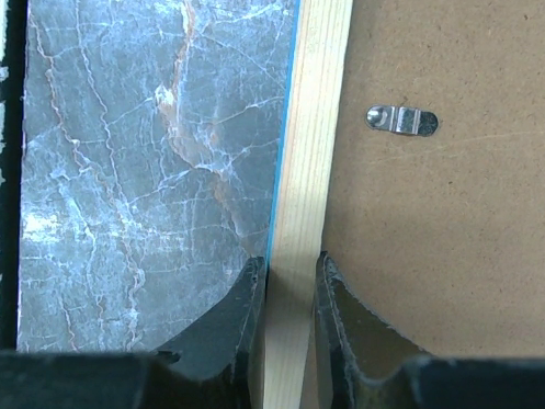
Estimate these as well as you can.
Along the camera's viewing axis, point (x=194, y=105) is 153mm out.
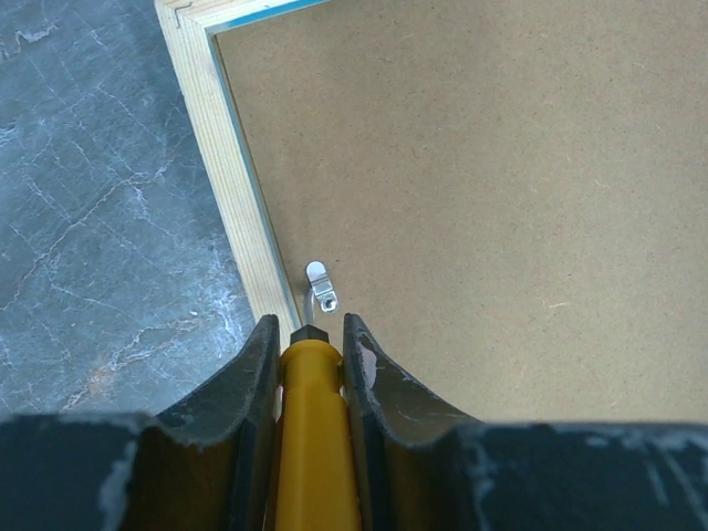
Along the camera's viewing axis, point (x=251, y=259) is 182mm out.
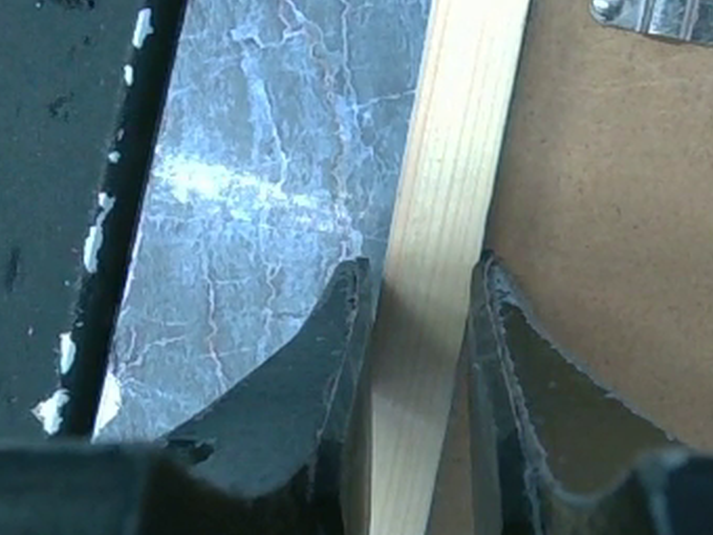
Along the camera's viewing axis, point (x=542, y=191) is 148mm out.
